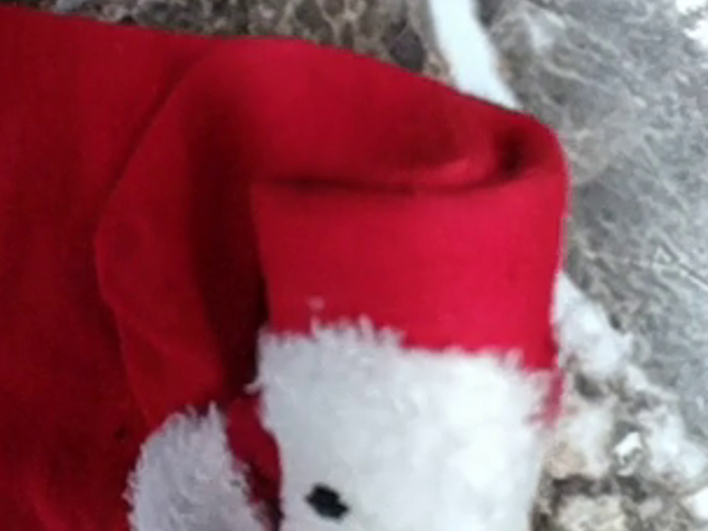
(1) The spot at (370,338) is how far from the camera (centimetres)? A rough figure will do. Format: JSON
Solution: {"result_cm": 6}
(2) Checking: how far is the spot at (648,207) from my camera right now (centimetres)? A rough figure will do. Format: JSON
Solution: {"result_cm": 9}
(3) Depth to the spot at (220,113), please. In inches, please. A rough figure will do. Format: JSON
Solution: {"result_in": 3}
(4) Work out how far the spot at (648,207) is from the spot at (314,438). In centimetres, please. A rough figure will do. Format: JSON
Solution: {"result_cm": 5}
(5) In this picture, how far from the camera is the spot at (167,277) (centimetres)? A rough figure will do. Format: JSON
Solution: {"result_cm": 8}
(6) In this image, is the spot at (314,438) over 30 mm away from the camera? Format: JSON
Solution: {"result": true}
